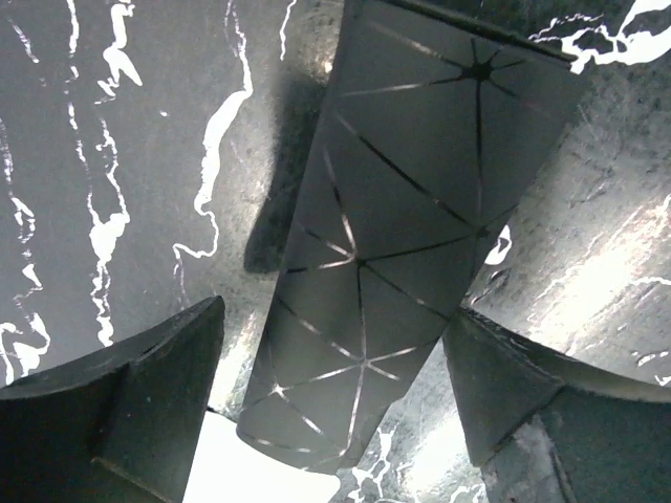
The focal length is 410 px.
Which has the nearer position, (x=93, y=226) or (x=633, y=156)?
(x=633, y=156)

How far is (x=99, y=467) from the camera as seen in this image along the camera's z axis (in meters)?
0.072

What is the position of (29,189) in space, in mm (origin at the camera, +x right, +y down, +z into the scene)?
(-124, -27, 163)

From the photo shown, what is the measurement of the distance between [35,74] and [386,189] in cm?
13.0

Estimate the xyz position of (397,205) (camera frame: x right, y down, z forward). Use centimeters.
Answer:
(1.5, -1.2, 10.3)

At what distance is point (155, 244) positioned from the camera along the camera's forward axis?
0.541 feet

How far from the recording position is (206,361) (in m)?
0.130

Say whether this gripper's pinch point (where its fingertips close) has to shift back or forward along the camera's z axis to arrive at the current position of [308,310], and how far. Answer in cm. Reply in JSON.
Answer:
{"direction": "back", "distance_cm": 2.6}

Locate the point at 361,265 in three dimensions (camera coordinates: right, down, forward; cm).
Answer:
(0.7, 0.3, 11.2)

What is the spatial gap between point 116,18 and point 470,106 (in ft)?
0.363

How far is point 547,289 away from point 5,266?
23.3 cm

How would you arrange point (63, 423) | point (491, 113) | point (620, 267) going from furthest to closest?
1. point (620, 267)
2. point (491, 113)
3. point (63, 423)

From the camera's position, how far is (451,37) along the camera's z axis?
0.083m

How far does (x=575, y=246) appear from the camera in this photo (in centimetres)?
13.1

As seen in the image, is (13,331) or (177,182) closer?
(177,182)

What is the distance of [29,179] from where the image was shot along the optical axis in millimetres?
161

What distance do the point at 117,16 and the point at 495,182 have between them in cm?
12.2

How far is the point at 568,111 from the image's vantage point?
0.087 metres

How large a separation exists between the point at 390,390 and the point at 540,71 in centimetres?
10.1

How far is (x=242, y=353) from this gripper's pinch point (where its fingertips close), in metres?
0.061

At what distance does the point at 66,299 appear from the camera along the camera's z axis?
191 millimetres

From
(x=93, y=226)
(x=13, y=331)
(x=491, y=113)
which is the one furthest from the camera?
(x=13, y=331)

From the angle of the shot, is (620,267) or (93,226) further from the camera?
(93,226)

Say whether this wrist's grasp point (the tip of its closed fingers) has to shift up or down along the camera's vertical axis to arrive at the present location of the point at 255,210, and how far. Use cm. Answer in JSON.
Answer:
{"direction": "up", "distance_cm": 3.6}

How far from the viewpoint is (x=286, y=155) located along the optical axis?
0.135m

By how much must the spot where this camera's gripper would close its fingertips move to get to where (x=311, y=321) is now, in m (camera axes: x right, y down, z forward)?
(-0.006, 0.001, -0.025)

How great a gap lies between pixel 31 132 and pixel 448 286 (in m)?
0.158
